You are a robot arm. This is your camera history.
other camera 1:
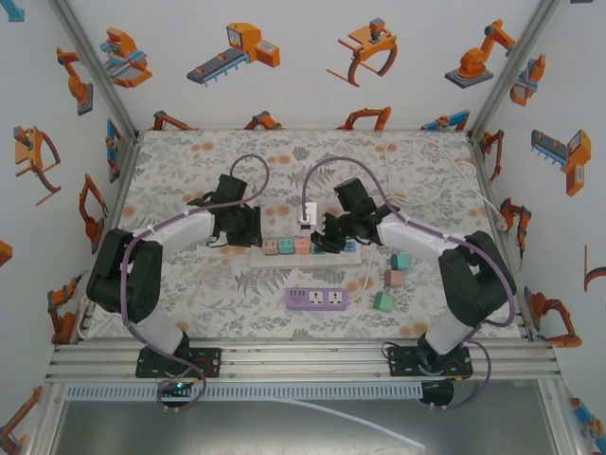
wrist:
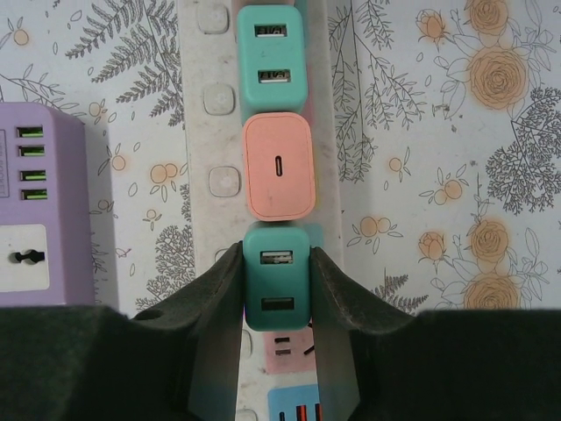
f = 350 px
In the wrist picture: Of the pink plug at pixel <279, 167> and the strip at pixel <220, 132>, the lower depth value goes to the pink plug.
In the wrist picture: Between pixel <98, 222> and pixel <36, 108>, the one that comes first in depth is pixel <36, 108>.
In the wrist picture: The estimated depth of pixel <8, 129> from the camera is 17 cm.
